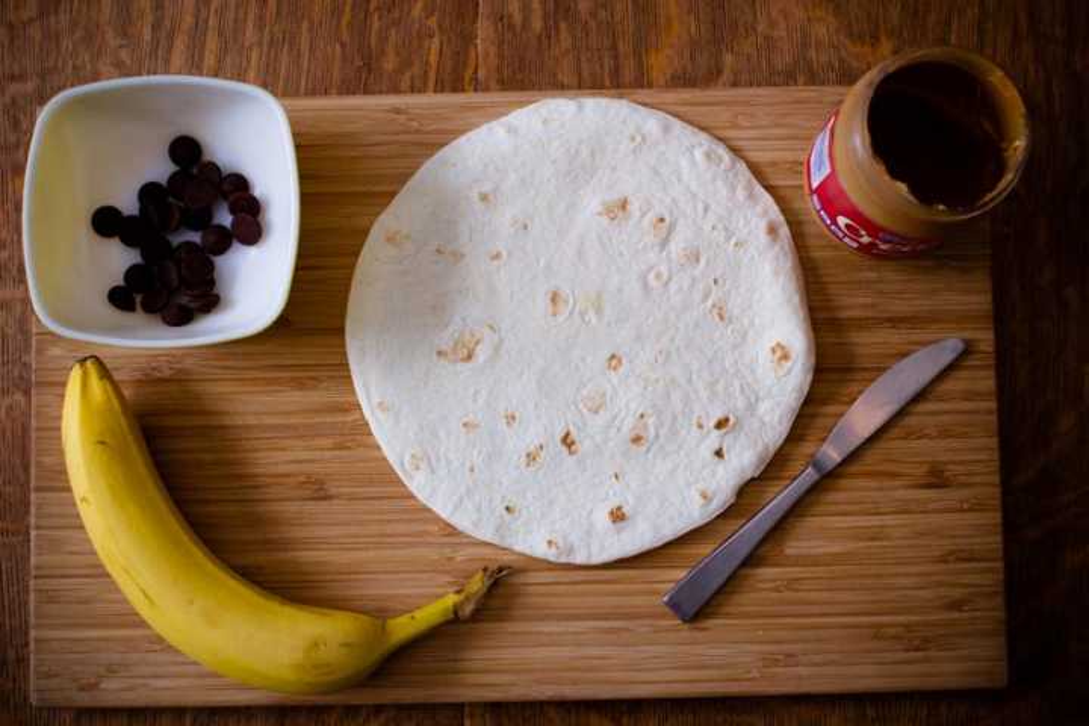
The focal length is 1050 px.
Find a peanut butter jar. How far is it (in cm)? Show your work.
Location: (917, 152)
Edge pixels: (823, 226), (1009, 80)
Apparent span = sqrt((1009 - 823)^2 + (226 - 80)^2) = 236 px
Real span ≈ 9.6 cm
Depth = focal length * real span / apparent span = 1050 * 9.6 / 236 = 42.7 cm
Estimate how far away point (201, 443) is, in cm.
46.3
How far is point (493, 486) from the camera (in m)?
0.450
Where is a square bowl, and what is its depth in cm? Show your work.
Location: (114, 170)
Edge pixels: (23, 251), (292, 148)
Apparent span = sqrt((292 - 23)^2 + (251 - 148)^2) = 288 px
Real span ≈ 12.3 cm
Depth = focal length * real span / apparent span = 1050 * 12.3 / 288 = 44.8 cm
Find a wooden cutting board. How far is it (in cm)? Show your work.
Location: (546, 617)
Edge pixels: (40, 481), (992, 474)
Apparent span = sqrt((992 - 40)^2 + (481 - 474)^2) = 952 px
Real span ≈ 41.9 cm
Depth = focal length * real span / apparent span = 1050 * 41.9 / 952 = 46.2 cm
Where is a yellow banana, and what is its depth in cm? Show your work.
Location: (207, 581)
Edge pixels: (62, 439), (365, 675)
Apparent span = sqrt((365 - 62)^2 + (675 - 439)^2) = 384 px
Real span ≈ 15.8 cm
Depth = focal length * real span / apparent span = 1050 * 15.8 / 384 = 43.2 cm
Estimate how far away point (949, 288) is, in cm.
46.6
